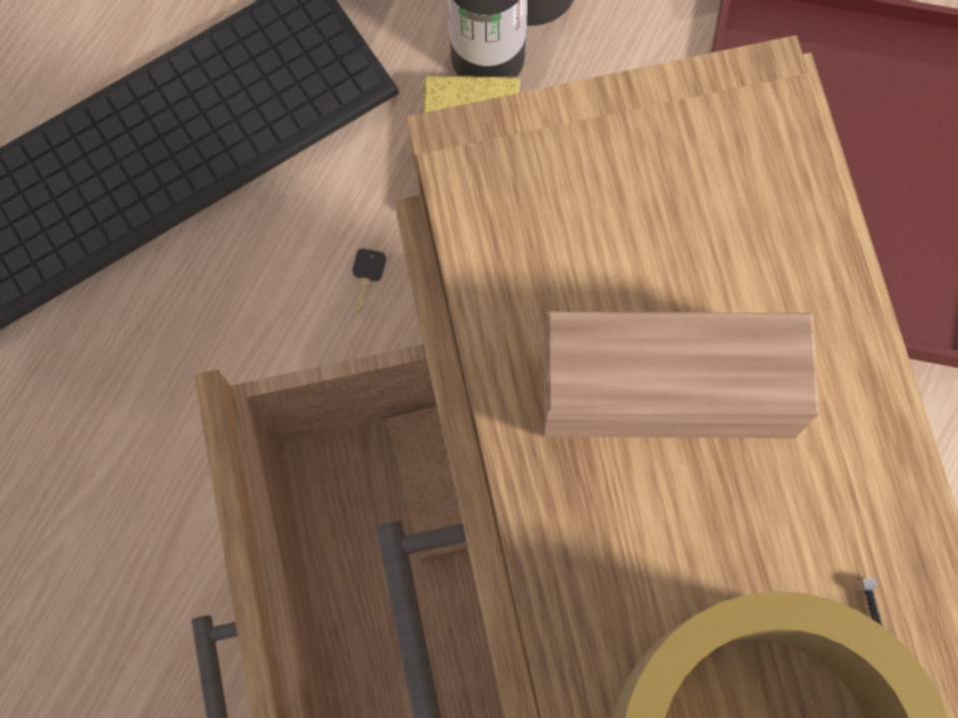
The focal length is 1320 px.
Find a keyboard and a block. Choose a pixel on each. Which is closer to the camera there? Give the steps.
Keyboard: at (176, 141), depth ~ 103.7 cm
Block: at (679, 374), depth ~ 43.1 cm
Compare the depths: 43.1 < 103.7
Answer: block
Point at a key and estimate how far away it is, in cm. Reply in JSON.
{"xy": [367, 271], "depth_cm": 102.0}
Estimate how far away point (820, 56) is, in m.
1.063
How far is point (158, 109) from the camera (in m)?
1.045
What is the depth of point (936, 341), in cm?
99.7
